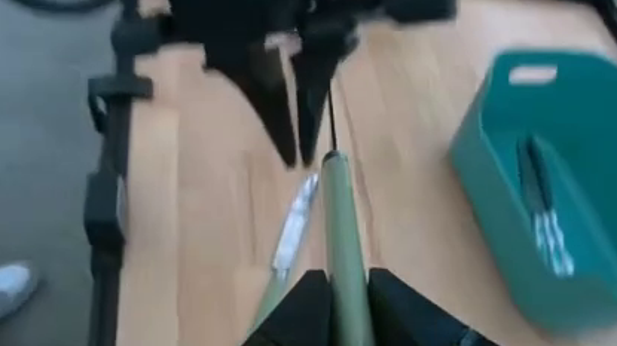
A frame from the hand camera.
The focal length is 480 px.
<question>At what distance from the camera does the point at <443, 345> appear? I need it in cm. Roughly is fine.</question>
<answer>Approx. 7 centimetres</answer>
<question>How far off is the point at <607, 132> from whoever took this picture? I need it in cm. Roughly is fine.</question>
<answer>Approx. 53 centimetres</answer>
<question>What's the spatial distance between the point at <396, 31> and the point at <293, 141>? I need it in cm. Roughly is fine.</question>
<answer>Approx. 40 centimetres</answer>
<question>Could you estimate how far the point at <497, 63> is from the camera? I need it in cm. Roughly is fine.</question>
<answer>Approx. 48 centimetres</answer>
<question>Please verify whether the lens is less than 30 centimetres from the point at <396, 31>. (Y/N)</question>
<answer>N</answer>
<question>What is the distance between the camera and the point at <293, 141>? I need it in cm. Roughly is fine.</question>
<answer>Approx. 29 centimetres</answer>
